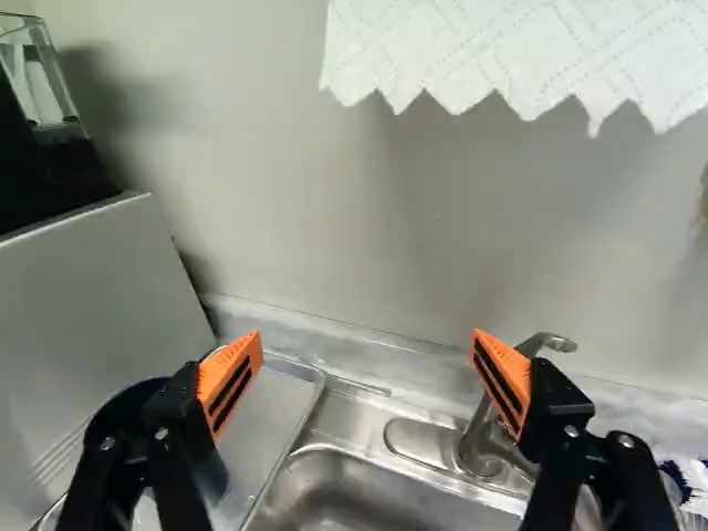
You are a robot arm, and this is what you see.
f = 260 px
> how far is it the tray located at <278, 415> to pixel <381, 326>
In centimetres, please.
21.6 cm.
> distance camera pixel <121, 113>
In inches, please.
15.2 in.
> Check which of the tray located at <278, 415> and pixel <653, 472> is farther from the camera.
The tray located at <278, 415>.
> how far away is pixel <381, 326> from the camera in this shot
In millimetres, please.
445 mm.
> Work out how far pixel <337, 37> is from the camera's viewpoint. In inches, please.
4.4 in.
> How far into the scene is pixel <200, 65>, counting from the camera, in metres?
0.318 m.
